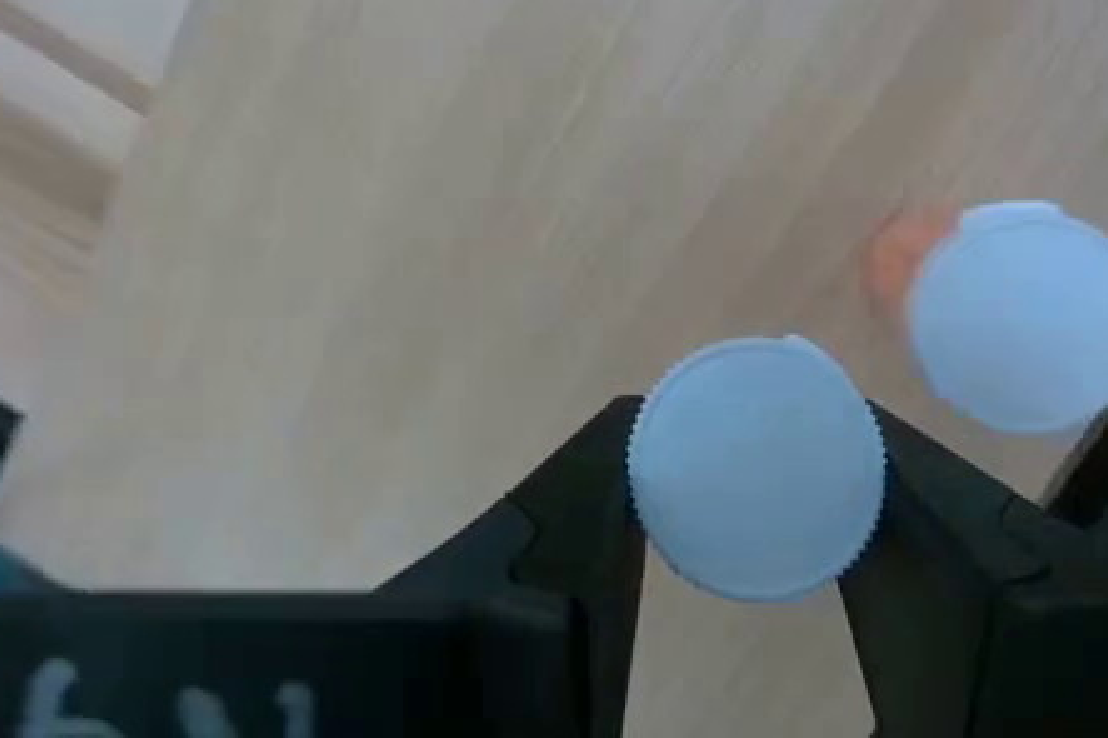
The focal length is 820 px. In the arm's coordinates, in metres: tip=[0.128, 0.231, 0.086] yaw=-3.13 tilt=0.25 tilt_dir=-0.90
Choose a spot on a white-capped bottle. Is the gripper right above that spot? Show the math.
White-capped bottle: at (756, 461)
Going straight down, the gripper lands at: (731, 432)
Offset right in the picture ≈ 0.004 m
Offset up in the picture ≈ 0.006 m, ignoring height (the point only appears below the landing spot because of the viewpoint)
Picture right, in the arm's axes = (cos(yaw), sin(yaw)) = (cos(-3.13), sin(-3.13)) = (-1.000, -0.012)
Picture up, in the arm's axes = (-sin(yaw), cos(yaw)) = (0.012, -1.000)
Move = offset right · picture right + offset up · picture up = 0.004 · (-1.000, -0.012) + 0.006 · (0.012, -1.000) = (-0.004, -0.006) m
Goal = tip + move = (0.128, 0.231) + (-0.004, -0.006) = (0.124, 0.225) m
Length of the move = √((-0.004)² + (-0.006)²) = 0.007 m
Lined up (within 0.02 m)? 0.007 < 0.02, so yes
